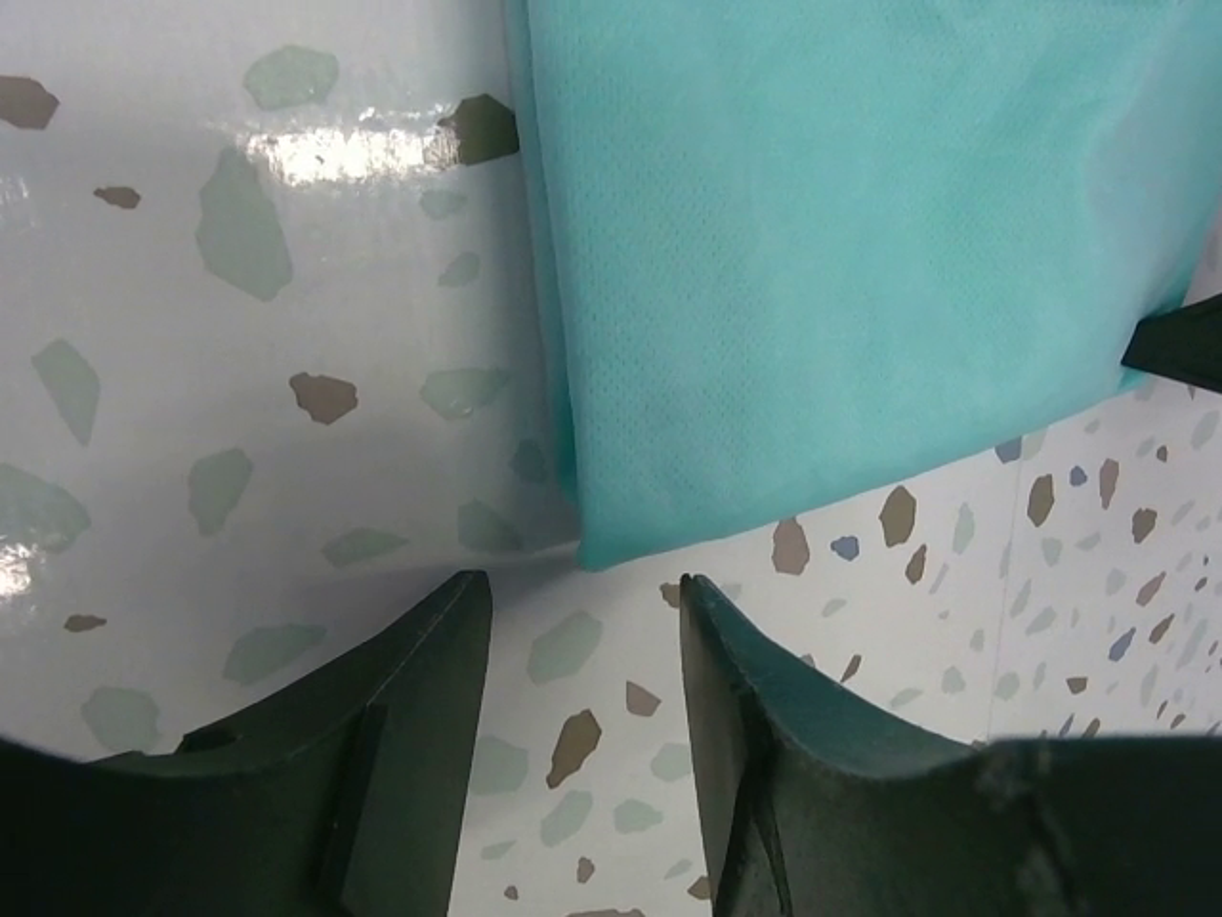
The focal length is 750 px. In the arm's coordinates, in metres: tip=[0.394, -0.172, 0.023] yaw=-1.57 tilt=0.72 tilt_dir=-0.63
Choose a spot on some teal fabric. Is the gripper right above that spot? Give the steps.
Teal fabric: at (854, 239)
Going straight down, the gripper lands at: (554, 562)
Gap right in the picture: about 0.067 m
Gap up in the picture: about 0.067 m
Picture right, in the arm's axes = (cos(yaw), sin(yaw)) = (cos(-1.57), sin(-1.57)) = (0.001, -1.000)
Picture up, in the arm's axes = (-sin(yaw), cos(yaw)) = (1.000, 0.001)
Move = gap right * picture right + gap up * picture up = 0.067 * (0.001, -1.000) + 0.067 * (1.000, 0.001) = (0.067, -0.067) m
Target = tip + move = (0.394, -0.172) + (0.067, -0.067) = (0.461, -0.239) m
Length of the move = sqrt(0.067^2 + (-0.067)^2) = 0.095 m
Lined up (within 0.02 m)? 0.095 >= 0.02, so no
